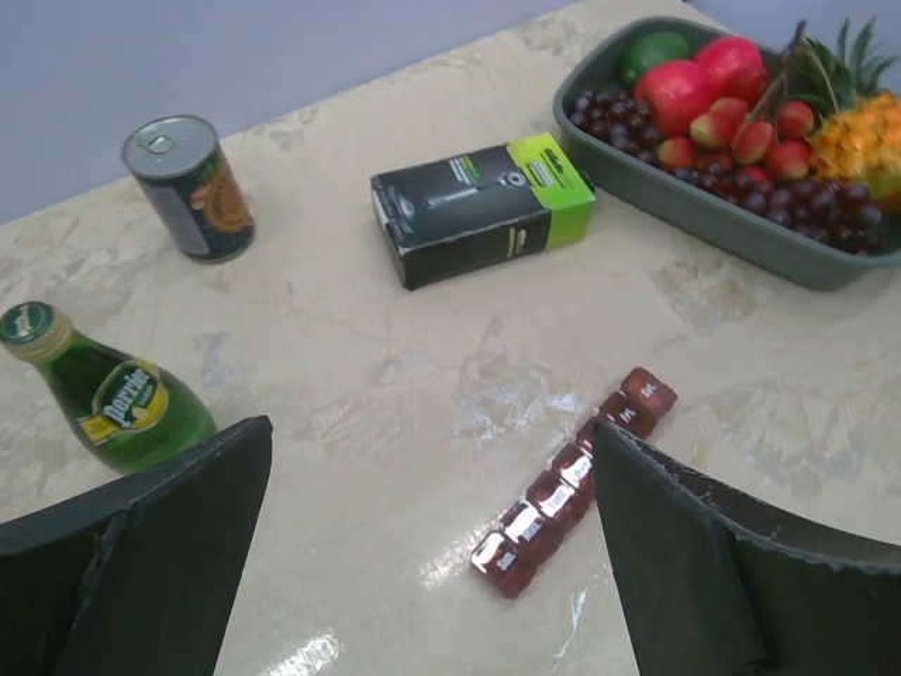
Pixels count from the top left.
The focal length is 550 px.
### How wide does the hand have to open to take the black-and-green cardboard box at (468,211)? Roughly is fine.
About 11 centimetres.

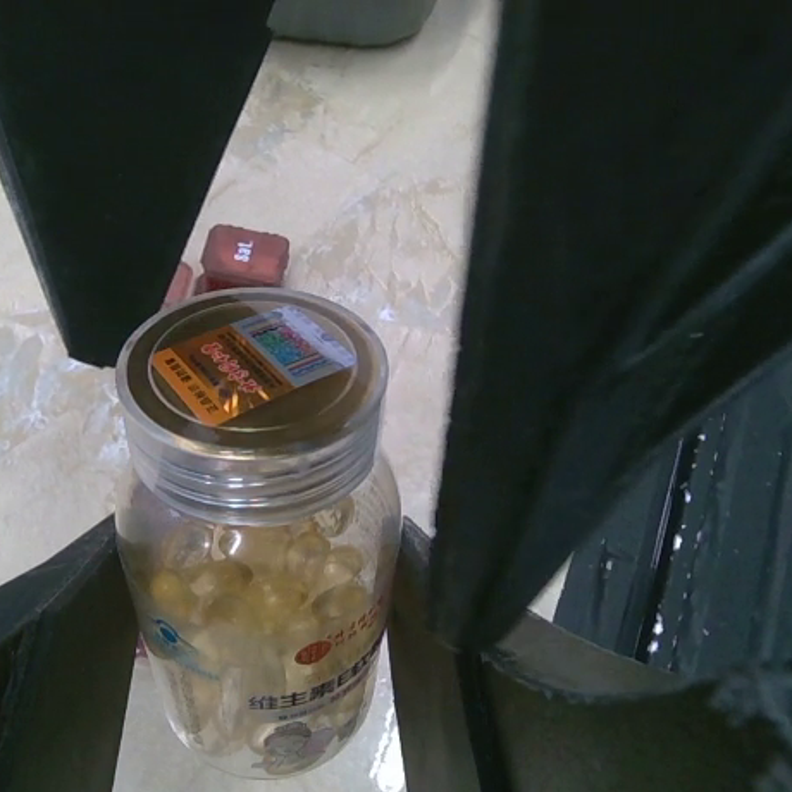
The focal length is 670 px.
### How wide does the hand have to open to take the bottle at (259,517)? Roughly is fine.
About 5 centimetres.

